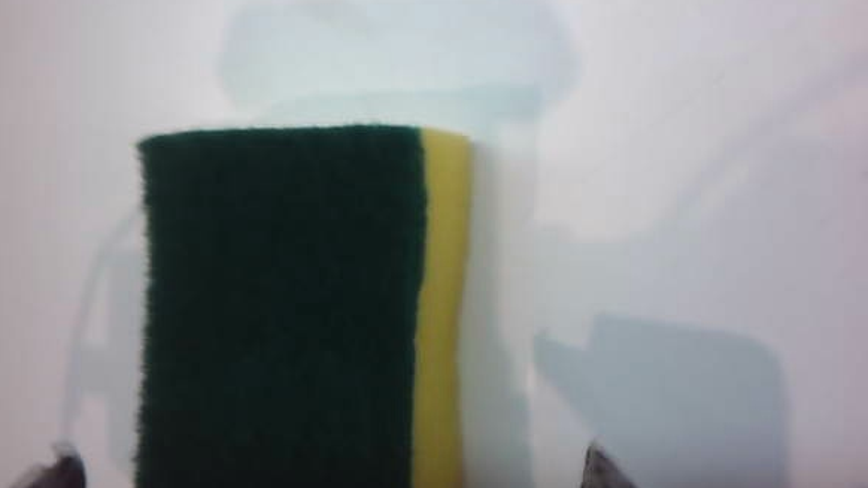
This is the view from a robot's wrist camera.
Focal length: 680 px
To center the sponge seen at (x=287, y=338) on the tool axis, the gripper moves 1.6 centimetres left and 2.1 centimetres down.
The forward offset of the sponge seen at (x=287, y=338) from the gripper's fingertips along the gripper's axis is 4.6 centimetres.
